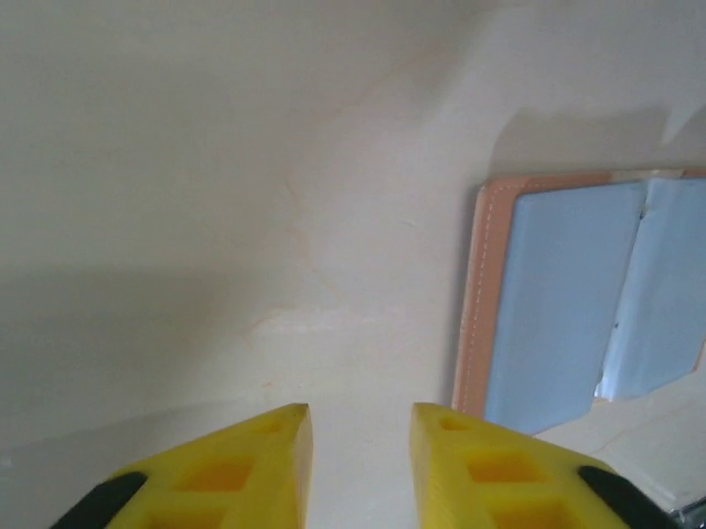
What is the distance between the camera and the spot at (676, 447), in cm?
About 25.9 cm
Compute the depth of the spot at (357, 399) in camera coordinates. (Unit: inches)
About 5.3 in
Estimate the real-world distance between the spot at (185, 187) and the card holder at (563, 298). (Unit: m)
About 0.124 m
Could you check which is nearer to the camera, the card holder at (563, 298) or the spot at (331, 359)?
The spot at (331, 359)
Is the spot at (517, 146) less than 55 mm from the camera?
No
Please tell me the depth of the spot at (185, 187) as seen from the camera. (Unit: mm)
About 93 mm
